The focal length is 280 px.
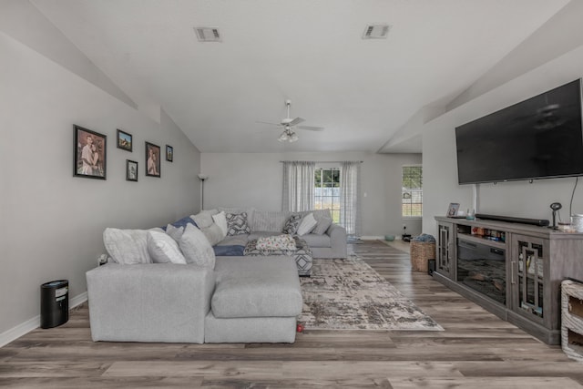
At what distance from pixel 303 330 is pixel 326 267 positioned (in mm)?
2105

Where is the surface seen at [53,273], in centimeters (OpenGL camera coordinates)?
(-229, -76, -267)

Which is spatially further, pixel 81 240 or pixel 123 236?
pixel 81 240

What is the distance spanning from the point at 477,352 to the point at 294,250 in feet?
7.71

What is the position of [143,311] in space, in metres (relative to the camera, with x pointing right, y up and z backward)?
(-1.11, -0.87, -2.07)

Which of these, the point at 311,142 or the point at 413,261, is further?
the point at 311,142

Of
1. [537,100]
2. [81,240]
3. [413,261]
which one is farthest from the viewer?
[413,261]

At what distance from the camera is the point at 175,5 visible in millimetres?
2684

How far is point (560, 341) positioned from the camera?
2092 millimetres

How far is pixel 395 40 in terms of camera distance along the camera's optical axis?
3191mm

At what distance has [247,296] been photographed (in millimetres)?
2039

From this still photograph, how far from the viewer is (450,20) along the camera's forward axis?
288cm

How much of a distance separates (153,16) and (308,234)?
3834 mm

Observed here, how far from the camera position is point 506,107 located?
3.16m

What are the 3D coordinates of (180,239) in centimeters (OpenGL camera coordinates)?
(-89, -36, -224)

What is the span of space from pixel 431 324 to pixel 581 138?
1.93 meters

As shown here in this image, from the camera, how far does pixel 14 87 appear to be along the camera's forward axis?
2297 mm

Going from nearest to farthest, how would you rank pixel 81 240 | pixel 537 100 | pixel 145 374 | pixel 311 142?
pixel 145 374 < pixel 537 100 < pixel 81 240 < pixel 311 142

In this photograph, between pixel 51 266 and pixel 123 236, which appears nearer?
pixel 123 236

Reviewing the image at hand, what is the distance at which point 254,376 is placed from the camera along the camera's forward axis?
1727mm

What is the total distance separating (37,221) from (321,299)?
2805 millimetres

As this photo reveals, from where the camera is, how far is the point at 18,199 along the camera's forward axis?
2.32 metres

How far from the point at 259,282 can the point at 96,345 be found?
130 cm
